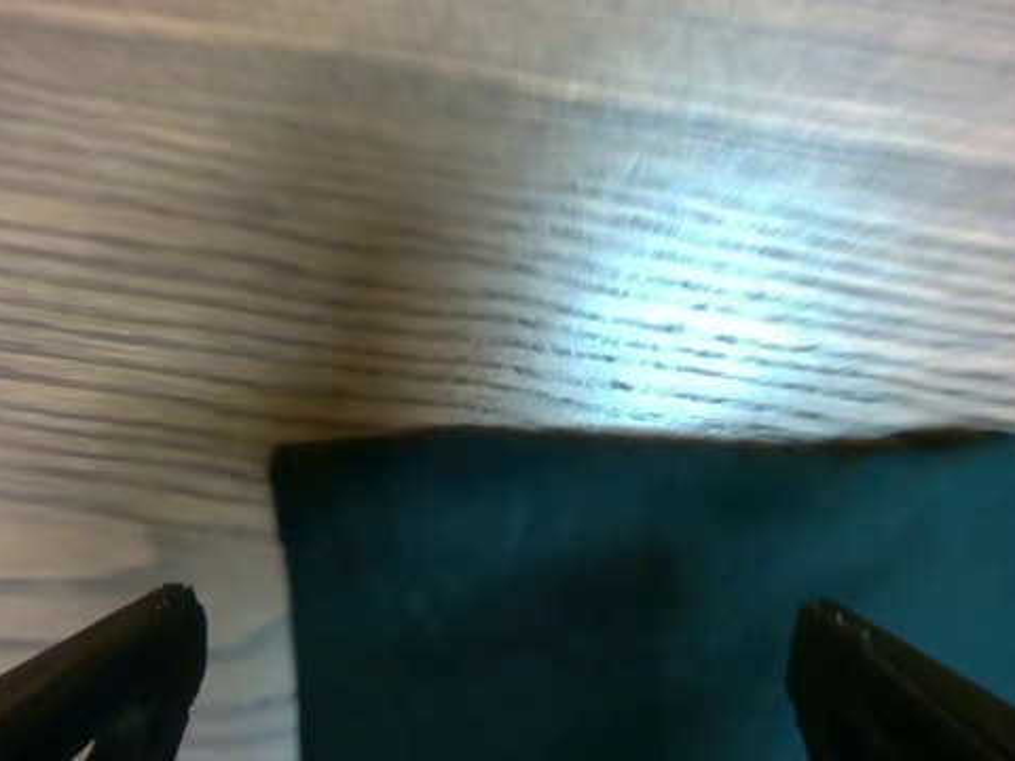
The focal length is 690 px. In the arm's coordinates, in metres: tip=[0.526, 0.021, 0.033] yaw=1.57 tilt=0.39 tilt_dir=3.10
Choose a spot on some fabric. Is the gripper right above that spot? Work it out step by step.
Fabric: pixel (550, 582)
Going straight down, the gripper lands at: (494, 550)
Error right in the picture ≈ 0.011 m
Error up in the picture ≈ -0.006 m
Picture right, in the arm's axes = (cos(yaw), sin(yaw)) = (cos(1.57), sin(1.57)) = (0.001, 1.000)
Picture up, in the arm's axes = (-sin(yaw), cos(yaw)) = (-1.000, 0.001)
Move = error right * picture right + error up * picture up = 0.011 * (0.001, 1.000) + (-0.006) * (-1.000, 0.001) = (0.006, 0.011) m
Target = tip + move = (0.526, 0.021) + (0.006, 0.011) = (0.532, 0.032) m
Length of the move = sqrt(0.006^2 + 0.011^2) = 0.013 m
Lined up (within 0.02 m)? 0.013 < 0.02, so yes
